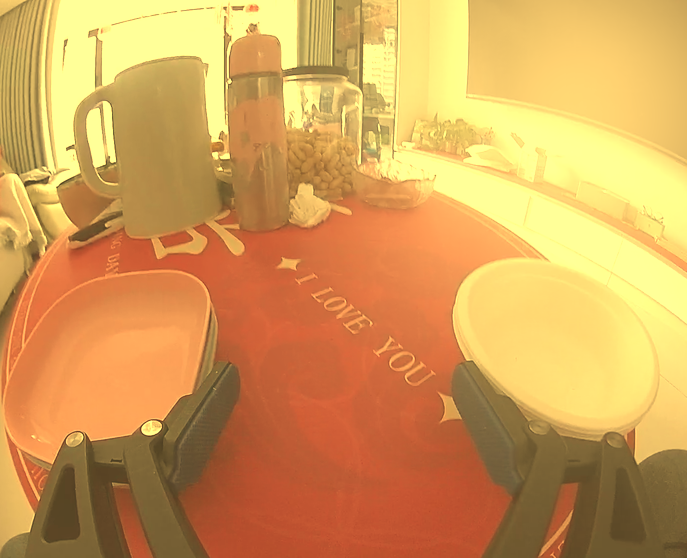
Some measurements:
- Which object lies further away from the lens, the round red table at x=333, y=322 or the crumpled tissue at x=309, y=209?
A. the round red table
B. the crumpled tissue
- B
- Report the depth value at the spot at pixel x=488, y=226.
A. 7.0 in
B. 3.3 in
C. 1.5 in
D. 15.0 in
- D
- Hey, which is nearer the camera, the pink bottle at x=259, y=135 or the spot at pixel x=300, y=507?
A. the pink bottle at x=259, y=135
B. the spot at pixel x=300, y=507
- B
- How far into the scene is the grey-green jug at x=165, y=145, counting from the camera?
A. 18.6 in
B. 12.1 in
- B
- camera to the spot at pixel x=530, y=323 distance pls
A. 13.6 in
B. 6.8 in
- B
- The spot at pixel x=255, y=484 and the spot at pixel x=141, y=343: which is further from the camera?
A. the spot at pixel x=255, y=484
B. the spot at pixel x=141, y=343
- B
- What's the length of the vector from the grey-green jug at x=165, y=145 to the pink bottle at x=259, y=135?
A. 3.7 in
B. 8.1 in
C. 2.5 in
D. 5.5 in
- D
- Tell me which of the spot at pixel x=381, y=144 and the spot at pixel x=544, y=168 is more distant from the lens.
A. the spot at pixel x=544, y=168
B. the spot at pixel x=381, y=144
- B
